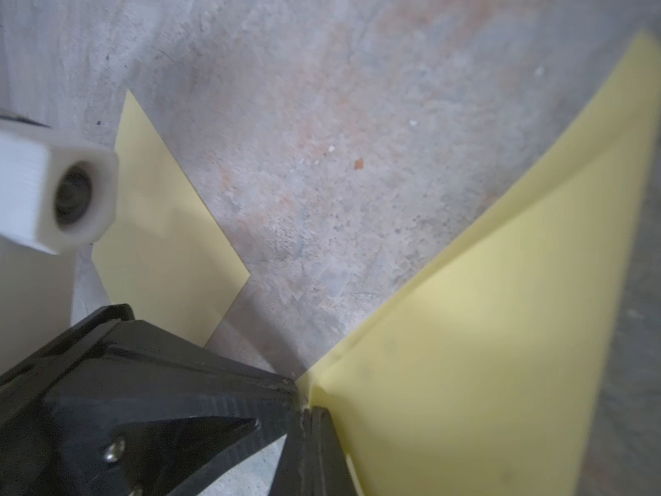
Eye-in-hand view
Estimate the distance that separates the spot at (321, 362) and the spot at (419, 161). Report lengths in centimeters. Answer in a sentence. The straight-line distance between the spot at (321, 362) and the spot at (419, 161) is 7.7 centimetres.
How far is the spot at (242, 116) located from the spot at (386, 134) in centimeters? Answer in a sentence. As the crow flies, the spot at (242, 116) to the spot at (386, 134) is 6.8 centimetres.
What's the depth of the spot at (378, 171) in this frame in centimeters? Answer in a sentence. Looking through the camera, the spot at (378, 171) is about 9.2 centimetres away.
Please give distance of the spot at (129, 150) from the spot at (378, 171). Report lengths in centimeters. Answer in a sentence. The distance of the spot at (129, 150) from the spot at (378, 171) is about 17.6 centimetres.
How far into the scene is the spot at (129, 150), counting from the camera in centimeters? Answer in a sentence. As far as I can tell, the spot at (129, 150) is 17.8 centimetres from the camera.
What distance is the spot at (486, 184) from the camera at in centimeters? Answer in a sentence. The spot at (486, 184) appears at a camera distance of 7.7 centimetres.
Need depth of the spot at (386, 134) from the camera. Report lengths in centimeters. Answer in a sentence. The z-distance from the camera to the spot at (386, 134) is 9.0 centimetres.
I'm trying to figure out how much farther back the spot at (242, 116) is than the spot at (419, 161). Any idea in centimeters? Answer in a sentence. The spot at (242, 116) sits deeper in the scene than the spot at (419, 161), by 3.6 centimetres.
